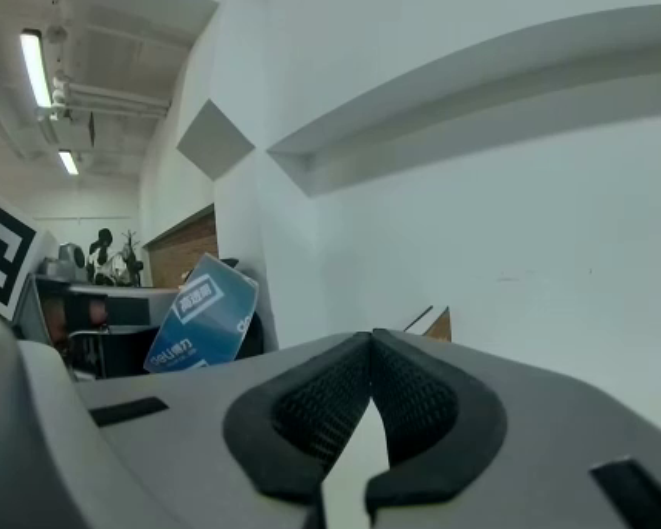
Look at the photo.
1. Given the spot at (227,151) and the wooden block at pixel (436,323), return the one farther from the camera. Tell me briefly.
That's the spot at (227,151).
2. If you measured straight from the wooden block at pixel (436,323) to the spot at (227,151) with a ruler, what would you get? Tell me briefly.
Looks like 31.4 inches.
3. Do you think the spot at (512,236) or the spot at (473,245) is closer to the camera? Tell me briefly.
The closer one is the spot at (512,236).
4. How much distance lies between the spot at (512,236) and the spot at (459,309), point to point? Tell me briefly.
Best guess: 8.1 inches.
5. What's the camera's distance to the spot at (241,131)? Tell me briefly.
Close to 23.9 inches.
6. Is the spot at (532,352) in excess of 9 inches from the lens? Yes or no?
Yes
